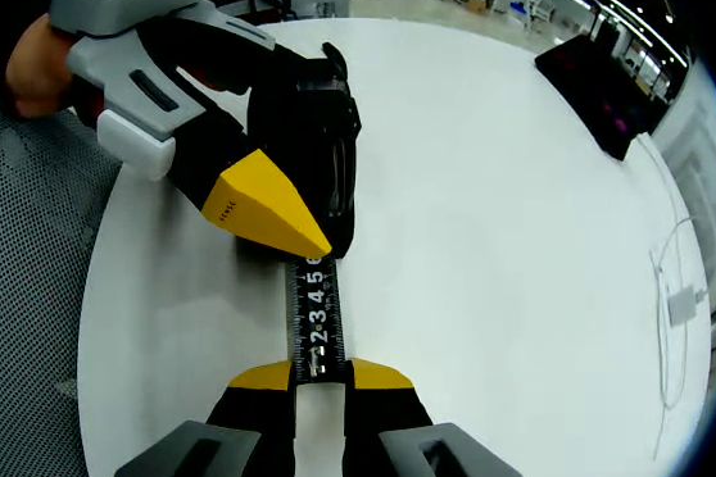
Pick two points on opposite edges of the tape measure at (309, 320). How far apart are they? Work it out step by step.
True size ≈ 2.2 cm
Edges: (290, 322), (341, 318)
Apparent size = √((341 - 290)² + (322 - 318)²) = 51 px
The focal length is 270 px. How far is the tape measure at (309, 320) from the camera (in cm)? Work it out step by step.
Distance = focal length · true size / apparent size = 270 · 2.2 / 51 = 11.6 cm
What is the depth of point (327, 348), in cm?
10.8
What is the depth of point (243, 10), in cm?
76.1
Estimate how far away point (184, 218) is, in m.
0.174
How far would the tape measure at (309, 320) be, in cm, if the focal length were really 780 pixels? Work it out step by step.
Distance = focal length · true size / apparent size = 780 · 2.2 / 51 = 33.6 cm
